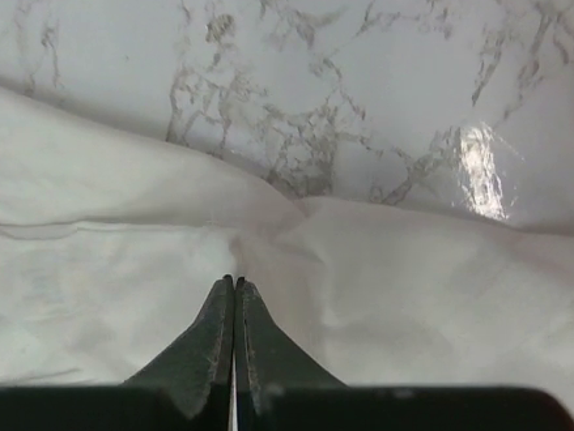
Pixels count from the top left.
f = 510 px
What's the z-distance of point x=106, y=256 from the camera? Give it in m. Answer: 0.224 meters.
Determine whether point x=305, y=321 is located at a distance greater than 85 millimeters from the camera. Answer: Yes.
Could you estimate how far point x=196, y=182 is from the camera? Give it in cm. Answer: 20.8 centimeters.
